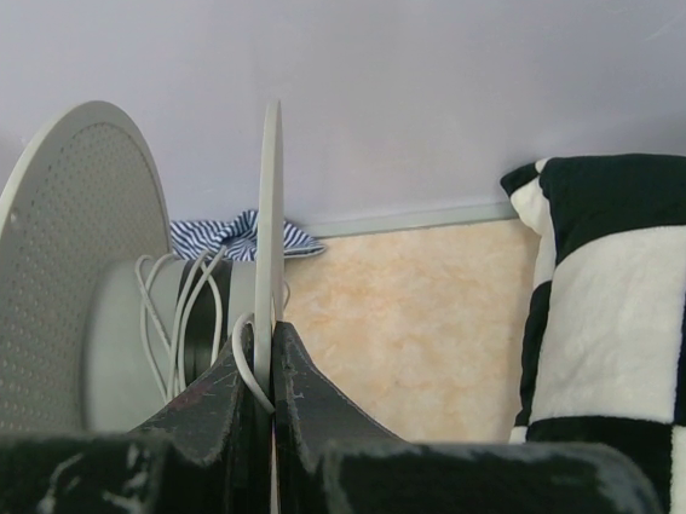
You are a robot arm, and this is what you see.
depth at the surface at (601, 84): 54 cm
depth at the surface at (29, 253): 13 cm
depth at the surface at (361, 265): 70 cm
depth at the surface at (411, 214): 73 cm
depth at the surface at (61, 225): 14 cm
